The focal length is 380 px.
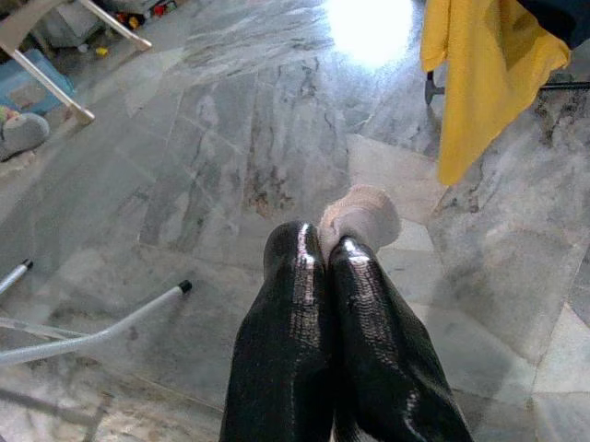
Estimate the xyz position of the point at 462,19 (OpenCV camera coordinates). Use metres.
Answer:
(0.203, -0.250, 0.446)

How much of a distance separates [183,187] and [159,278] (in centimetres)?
30.4

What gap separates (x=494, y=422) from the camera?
0.647 m

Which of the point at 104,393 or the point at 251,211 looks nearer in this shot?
the point at 104,393

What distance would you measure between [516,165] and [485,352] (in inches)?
18.79

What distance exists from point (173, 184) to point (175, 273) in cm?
31.7

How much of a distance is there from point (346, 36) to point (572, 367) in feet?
4.050

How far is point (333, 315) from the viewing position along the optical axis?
6.6cm

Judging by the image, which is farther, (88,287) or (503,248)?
(88,287)

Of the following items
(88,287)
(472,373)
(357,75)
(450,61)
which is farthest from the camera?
(357,75)

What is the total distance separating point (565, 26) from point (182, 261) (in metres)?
0.900

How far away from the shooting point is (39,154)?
1.445 m

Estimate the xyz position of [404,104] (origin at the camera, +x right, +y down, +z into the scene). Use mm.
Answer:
(324, -360, 1110)

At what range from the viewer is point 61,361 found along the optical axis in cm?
91.3

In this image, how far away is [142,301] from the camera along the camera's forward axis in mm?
951

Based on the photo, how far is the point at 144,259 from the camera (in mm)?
1026

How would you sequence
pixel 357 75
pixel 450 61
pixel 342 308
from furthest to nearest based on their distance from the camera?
pixel 357 75, pixel 450 61, pixel 342 308

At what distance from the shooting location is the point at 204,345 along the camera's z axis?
0.850 metres

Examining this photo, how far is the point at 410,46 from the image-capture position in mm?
1257

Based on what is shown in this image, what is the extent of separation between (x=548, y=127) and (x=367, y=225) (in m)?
1.091

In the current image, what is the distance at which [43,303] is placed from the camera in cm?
102.1

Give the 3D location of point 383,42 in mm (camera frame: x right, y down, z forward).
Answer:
(309, -643, 1300)
